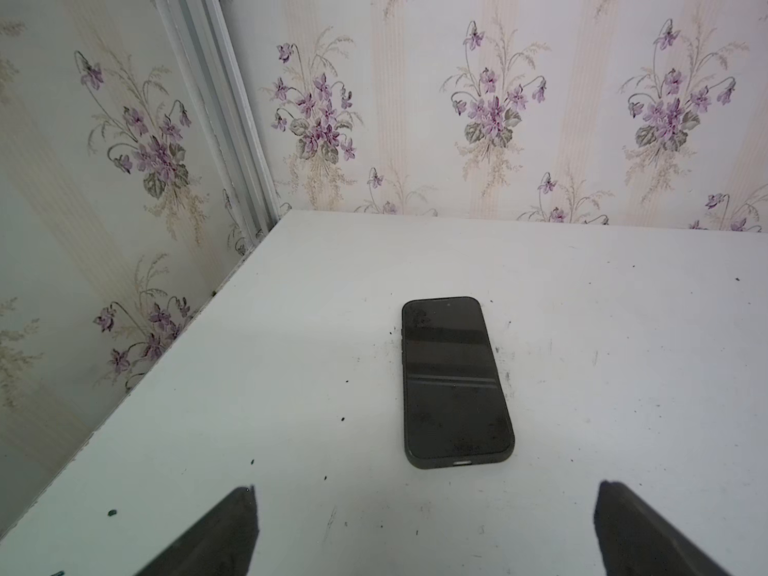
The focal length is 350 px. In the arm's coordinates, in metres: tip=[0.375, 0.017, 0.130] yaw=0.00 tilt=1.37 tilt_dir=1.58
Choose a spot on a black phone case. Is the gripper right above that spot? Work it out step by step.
Black phone case: at (479, 459)
Going straight down, the gripper lands: below the image
Gap right in the image ≈ 0.029 m
Gap up in the image ≈ 0.077 m
Image right, in the arm's axes = (cos(yaw), sin(yaw)) = (cos(0.00), sin(0.00)) = (1.000, 0.000)
Image up, in the arm's axes = (-sin(yaw), cos(yaw)) = (0.000, 1.000)
Move = gap right * image right + gap up * image up = 0.029 * (1.000, 0.000) + 0.077 * (0.000, 1.000) = (0.029, 0.077) m
Target = tip + move = (0.375, 0.017) + (0.029, 0.077) = (0.404, 0.094) m
Length of the move = sqrt(0.029^2 + 0.077^2) = 0.082 m
Lined up (within 0.02 m)? 0.082 >= 0.02, so no
